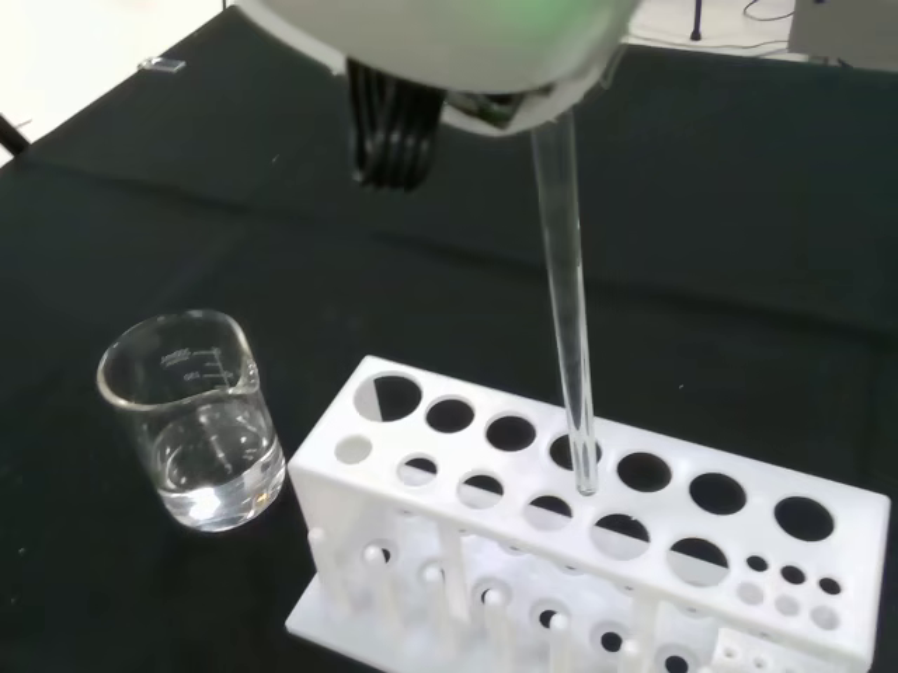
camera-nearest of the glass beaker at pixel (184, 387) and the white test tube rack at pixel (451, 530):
The white test tube rack.
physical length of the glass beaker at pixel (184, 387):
4 in.
